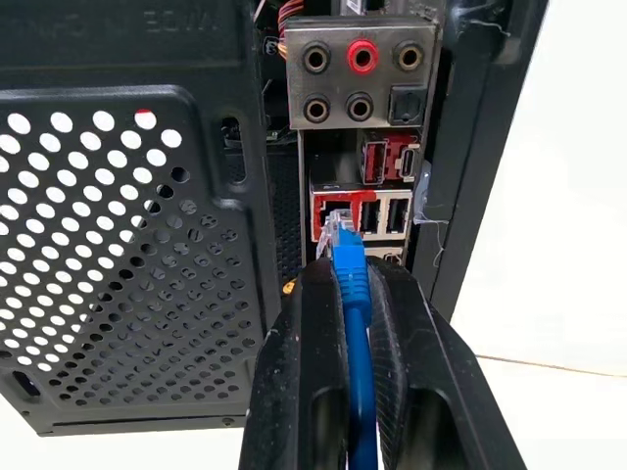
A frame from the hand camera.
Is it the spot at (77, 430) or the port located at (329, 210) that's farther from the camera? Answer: the spot at (77, 430)
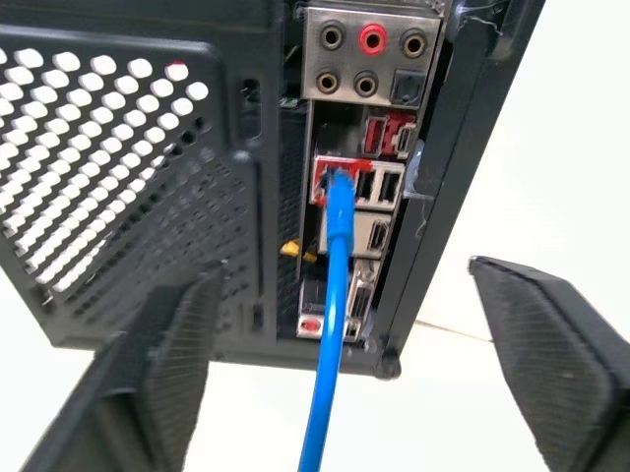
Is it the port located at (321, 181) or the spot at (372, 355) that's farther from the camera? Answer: the spot at (372, 355)
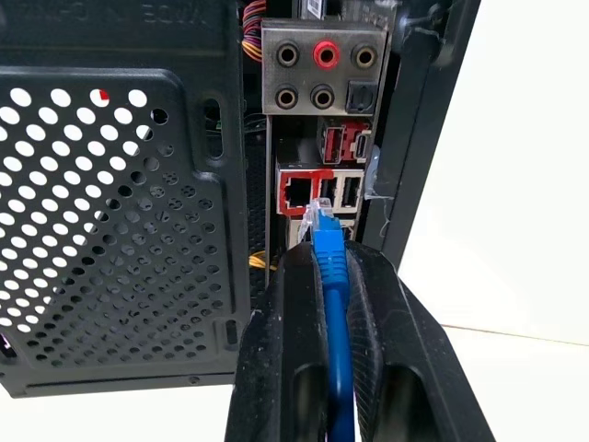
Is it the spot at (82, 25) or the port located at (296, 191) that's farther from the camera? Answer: the port located at (296, 191)
